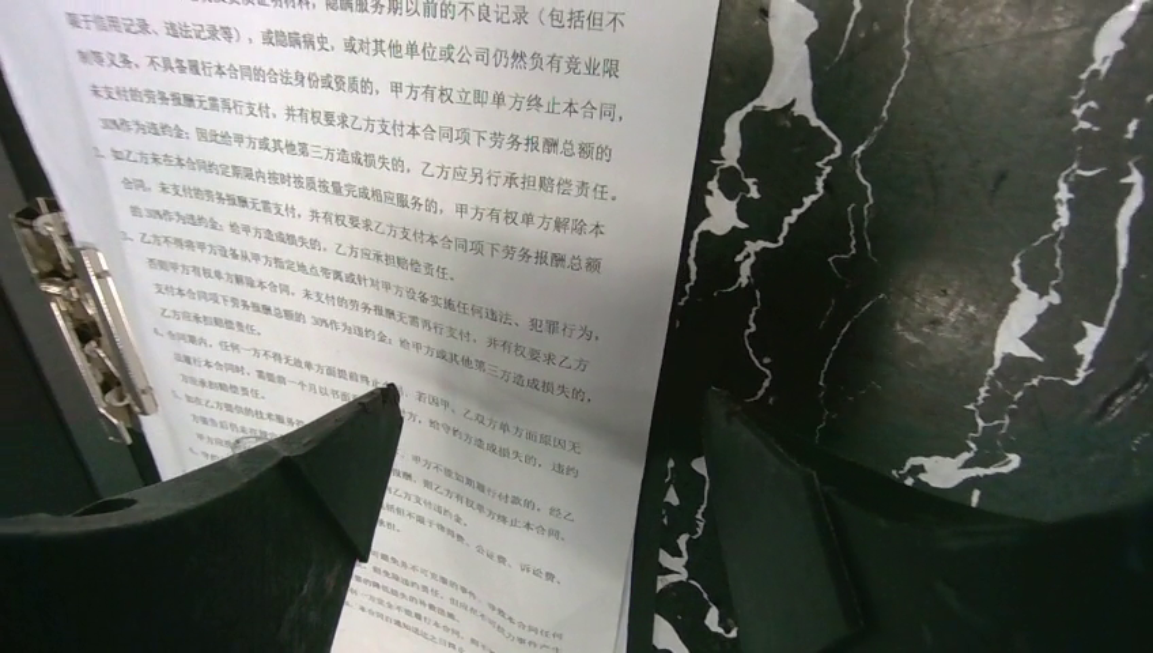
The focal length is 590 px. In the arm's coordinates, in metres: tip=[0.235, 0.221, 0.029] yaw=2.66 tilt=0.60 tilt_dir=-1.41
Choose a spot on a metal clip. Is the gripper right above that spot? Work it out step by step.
Metal clip: at (65, 264)
Spot straight below the gripper: (566, 379)
Error right in the image ≈ -0.192 m
Error up in the image ≈ 0.014 m
Image right, in the arm's axes = (cos(yaw), sin(yaw)) = (cos(2.66), sin(2.66)) = (-0.886, 0.463)
Image up, in the arm's axes = (-sin(yaw), cos(yaw)) = (-0.463, -0.886)
Move = error right * image right + error up * image up = -0.192 * (-0.886, 0.463) + 0.014 * (-0.463, -0.886) = (0.164, -0.101) m
New position = tip + move = (0.235, 0.221) + (0.164, -0.101) = (0.399, 0.120) m
Length of the move = sqrt(0.164^2 + (-0.101)^2) = 0.193 m
Lined up (within 0.02 m)? 0.193 >= 0.02, so no
